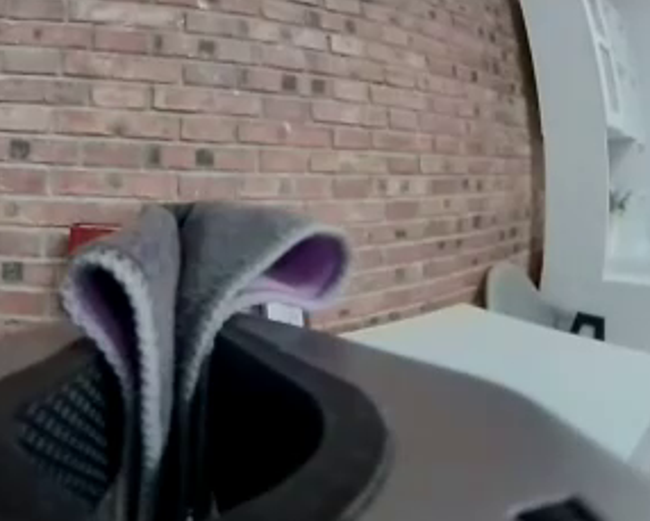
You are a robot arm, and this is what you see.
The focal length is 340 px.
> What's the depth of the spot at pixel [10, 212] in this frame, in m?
Maybe 0.441 metres.
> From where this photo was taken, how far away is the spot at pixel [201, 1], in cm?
55.0 centimetres.
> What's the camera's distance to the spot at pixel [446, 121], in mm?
1053 millimetres or so.
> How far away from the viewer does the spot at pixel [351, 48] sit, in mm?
800 millimetres.
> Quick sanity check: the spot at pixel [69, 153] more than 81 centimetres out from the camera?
No
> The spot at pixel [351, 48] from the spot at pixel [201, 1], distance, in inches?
Close to 16.2 inches.
